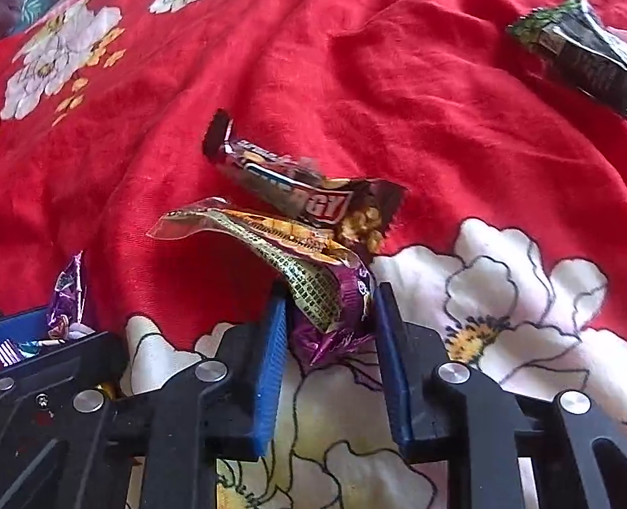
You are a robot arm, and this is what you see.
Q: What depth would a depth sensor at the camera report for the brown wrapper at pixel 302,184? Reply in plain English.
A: Its depth is about 13.2 centimetres.
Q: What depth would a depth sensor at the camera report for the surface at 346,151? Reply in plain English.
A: Its depth is about 16.0 centimetres.
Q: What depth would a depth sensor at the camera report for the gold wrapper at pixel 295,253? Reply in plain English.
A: Its depth is about 11.6 centimetres.
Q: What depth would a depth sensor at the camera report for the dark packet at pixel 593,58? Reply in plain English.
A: Its depth is about 12.7 centimetres.
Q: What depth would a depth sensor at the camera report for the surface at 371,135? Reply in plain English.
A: Its depth is about 15.9 centimetres.
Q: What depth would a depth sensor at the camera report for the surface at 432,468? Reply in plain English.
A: Its depth is about 9.8 centimetres.
